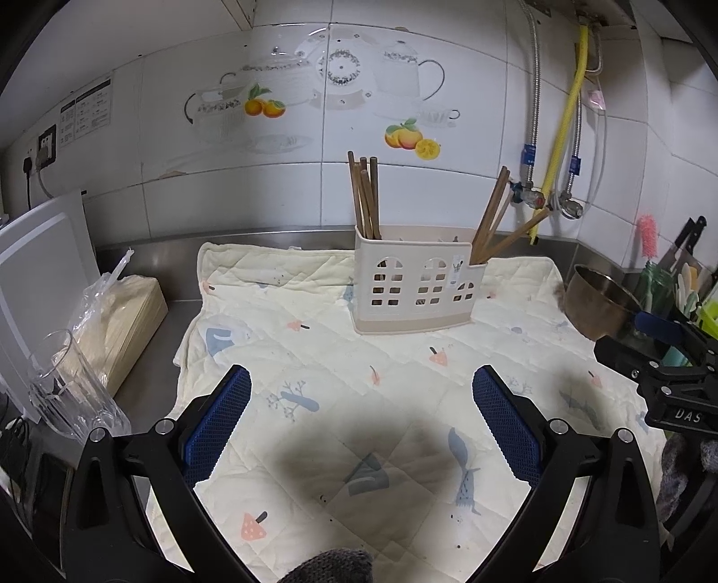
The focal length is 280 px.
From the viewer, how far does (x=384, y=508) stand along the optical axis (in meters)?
0.18

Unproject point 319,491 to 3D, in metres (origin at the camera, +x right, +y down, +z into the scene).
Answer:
(-0.037, 0.177, 0.193)

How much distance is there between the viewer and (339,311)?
1.427 ft

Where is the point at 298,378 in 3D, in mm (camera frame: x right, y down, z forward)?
(-75, 105, 310)

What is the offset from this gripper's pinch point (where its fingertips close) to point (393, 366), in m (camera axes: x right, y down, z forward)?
(0.041, 0.062, 0.211)

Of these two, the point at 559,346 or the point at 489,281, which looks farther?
the point at 489,281

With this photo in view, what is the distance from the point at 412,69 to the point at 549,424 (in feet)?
1.59

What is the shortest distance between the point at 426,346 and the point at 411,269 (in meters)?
0.11

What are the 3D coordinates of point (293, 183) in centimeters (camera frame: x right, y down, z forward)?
(-10.9, -17.0, 41.1)

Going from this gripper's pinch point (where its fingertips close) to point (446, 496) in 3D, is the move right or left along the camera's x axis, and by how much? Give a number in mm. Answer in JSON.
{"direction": "right", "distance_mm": 77}

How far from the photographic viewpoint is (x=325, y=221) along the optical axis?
17.87 inches

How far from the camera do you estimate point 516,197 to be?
47.4 centimetres

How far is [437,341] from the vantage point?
15.04 inches

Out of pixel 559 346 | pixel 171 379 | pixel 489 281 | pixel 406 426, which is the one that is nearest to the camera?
pixel 406 426

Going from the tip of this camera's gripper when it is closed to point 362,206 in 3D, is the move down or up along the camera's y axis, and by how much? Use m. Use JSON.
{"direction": "up", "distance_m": 0.124}

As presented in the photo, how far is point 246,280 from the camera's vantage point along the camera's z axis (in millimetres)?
425

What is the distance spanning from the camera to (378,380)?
31.9cm

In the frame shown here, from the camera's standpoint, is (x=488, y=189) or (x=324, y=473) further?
(x=488, y=189)

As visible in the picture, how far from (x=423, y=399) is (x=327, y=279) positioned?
246 millimetres

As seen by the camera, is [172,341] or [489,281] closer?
[172,341]

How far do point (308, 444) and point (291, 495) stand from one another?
59mm

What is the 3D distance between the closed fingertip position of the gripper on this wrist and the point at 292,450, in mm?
168

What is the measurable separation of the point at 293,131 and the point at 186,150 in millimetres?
184

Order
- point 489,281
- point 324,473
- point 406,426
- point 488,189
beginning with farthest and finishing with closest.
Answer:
point 489,281, point 488,189, point 406,426, point 324,473

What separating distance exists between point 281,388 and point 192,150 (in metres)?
0.39

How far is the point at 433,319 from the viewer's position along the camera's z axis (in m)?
0.40

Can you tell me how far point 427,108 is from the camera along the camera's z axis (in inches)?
14.87
